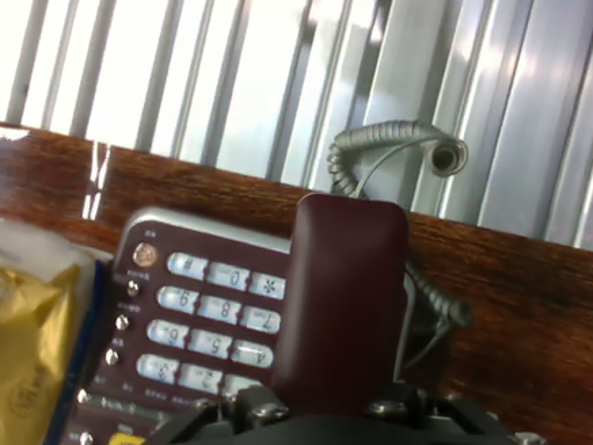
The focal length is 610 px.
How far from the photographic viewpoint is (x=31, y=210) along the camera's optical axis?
1.239 feet

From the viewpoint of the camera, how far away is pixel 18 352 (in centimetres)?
31.1

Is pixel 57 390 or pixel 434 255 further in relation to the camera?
pixel 434 255

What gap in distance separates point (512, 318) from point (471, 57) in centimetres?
15.3

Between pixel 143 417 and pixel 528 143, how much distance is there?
0.260m

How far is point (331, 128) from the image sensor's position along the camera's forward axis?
0.361 m

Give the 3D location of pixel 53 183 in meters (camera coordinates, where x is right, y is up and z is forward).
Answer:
(-0.144, 0.023, 0.376)

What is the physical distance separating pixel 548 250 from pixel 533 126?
72 millimetres

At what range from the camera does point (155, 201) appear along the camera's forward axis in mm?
369

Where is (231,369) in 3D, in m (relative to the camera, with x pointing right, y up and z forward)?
(-0.034, -0.078, 0.327)

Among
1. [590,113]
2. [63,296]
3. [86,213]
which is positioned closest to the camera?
[63,296]

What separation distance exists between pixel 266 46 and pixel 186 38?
4.8cm

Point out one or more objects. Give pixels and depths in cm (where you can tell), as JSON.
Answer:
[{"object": "handset", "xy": [341, 297]}, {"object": "white keypad", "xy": [205, 323], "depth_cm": 33.2}, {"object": "coiled cord", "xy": [377, 140]}]

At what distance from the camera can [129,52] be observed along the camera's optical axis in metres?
0.373

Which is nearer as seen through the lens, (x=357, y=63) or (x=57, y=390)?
(x=57, y=390)

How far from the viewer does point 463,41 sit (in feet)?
1.151

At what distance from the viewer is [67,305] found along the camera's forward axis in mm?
312

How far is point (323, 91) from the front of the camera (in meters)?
0.361
